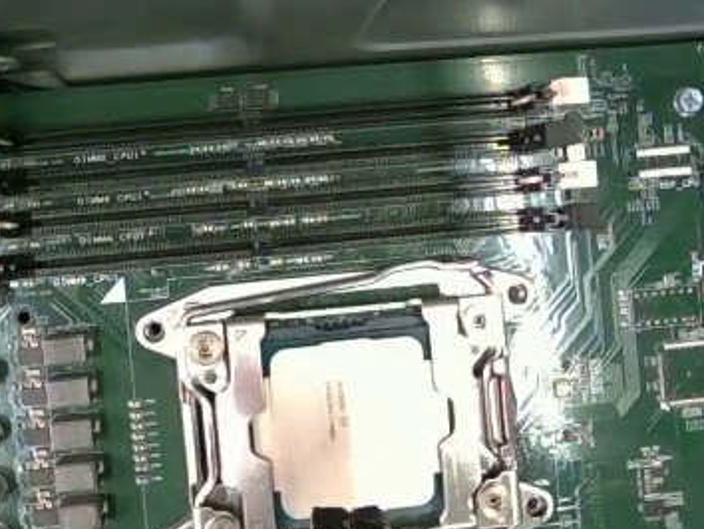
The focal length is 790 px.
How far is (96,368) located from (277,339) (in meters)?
0.05

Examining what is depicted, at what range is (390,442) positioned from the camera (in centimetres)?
20.0

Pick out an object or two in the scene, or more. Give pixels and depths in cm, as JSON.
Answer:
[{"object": "cpu cover", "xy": [205, 416], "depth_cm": 19.6}]

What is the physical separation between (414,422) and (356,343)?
25 millimetres

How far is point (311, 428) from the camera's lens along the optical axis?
0.20 meters

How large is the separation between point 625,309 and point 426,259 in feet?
0.18

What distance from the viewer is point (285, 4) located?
15.3cm

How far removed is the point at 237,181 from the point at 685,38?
12.7 centimetres

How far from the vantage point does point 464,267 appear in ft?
0.68

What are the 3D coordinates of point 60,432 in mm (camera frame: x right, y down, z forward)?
(-71, 41, 188)

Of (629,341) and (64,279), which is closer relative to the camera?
(64,279)

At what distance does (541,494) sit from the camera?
0.699 ft

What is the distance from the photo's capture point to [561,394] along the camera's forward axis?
214mm

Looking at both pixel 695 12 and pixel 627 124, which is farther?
pixel 627 124

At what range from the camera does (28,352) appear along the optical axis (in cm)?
19.3

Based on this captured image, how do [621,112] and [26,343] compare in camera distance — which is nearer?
[26,343]

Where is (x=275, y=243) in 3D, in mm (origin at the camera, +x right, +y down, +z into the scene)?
(-20, -5, 199)

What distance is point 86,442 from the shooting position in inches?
7.45
